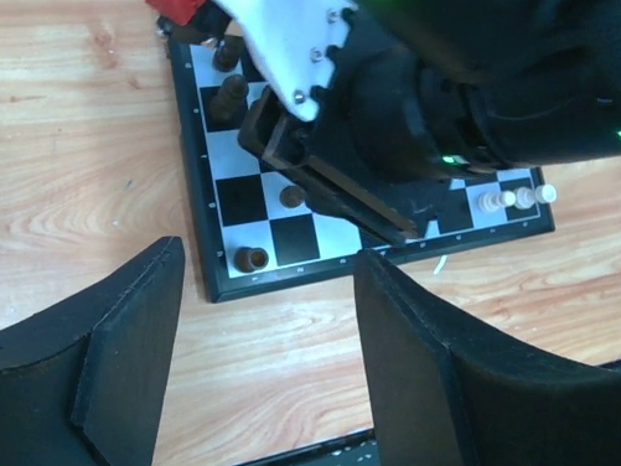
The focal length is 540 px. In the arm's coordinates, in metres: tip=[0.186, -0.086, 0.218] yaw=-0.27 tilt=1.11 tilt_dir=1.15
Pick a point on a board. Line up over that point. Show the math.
Board: pixel (309, 241)
Going straight down, the gripper lands at: (178, 282)
Error right in the image ≈ 0.084 m
Error up in the image ≈ 0.030 m
Image right, in the arm's axes = (cos(yaw), sin(yaw)) = (cos(-0.27), sin(-0.27)) = (0.964, -0.267)
Image up, in the arm's axes = (-sin(yaw), cos(yaw)) = (0.267, 0.964)
Move = error right × image right + error up × image up = 0.084 × (0.964, -0.267) + 0.030 × (0.267, 0.964) = (0.089, 0.006) m
Target = tip + move = (0.186, -0.086) + (0.089, 0.006) = (0.275, -0.080) m
Length of the move = √(0.089² + 0.006²) = 0.089 m
Lined up before the move (within 0.02 m)? 0.089 ≥ 0.02, so no
